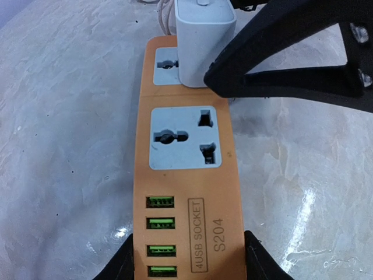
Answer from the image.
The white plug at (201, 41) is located 9.5 cm from the end effector's fingertips.
